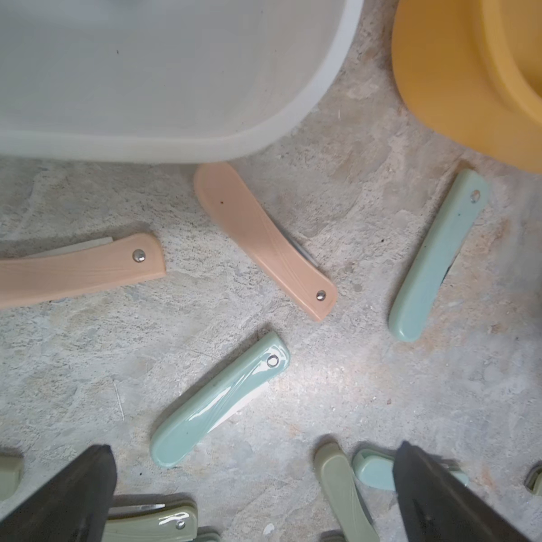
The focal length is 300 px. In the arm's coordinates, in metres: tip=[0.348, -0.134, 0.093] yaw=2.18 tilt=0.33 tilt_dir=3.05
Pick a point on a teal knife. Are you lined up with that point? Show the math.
Teal knife: pixel (263, 362)
Spot straight below the gripper: (225, 345)
Offset right in the image ≈ 0.020 m
Offset up in the image ≈ -0.008 m
Image right, in the arm's axes = (cos(yaw), sin(yaw)) = (cos(2.18), sin(2.18)) = (-0.572, 0.820)
Image up, in the arm's axes = (-sin(yaw), cos(yaw)) = (-0.820, -0.572)
Move = offset right × image right + offset up × image up = 0.020 × (-0.572, 0.820) + (-0.008) × (-0.820, -0.572) = (-0.005, 0.021) m
Target = tip + move = (0.348, -0.134) + (-0.005, 0.021) = (0.343, -0.113) m
Distance to move = √((-0.005)² + 0.021²) = 0.022 m
Lined up (within 0.02 m)? 0.022 ≥ 0.02, so no
